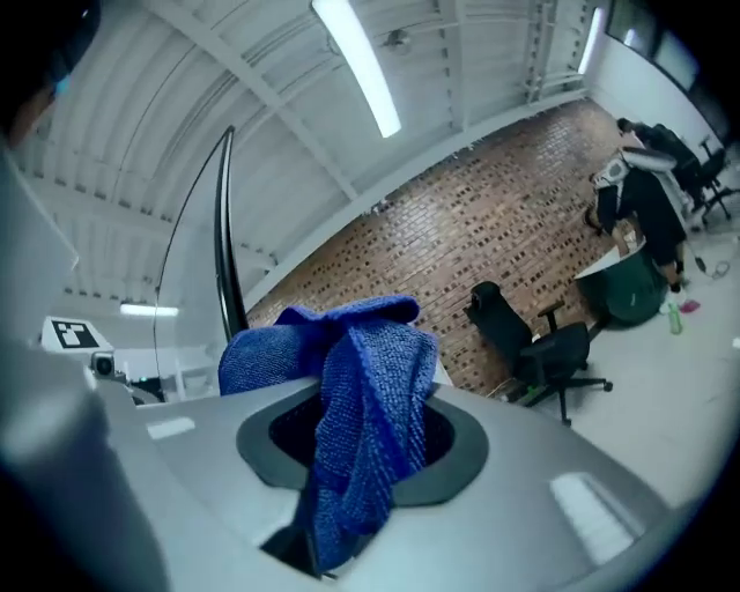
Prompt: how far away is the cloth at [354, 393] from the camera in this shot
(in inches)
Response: 2.9 in

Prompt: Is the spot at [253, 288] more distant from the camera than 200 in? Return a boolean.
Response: false

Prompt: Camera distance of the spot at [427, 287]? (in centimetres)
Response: 149.4 cm

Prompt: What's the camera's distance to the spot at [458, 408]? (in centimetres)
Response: 5.8 cm

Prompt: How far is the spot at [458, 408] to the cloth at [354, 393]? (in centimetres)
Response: 4.5 cm

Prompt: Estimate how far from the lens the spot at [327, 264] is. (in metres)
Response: 1.892 m

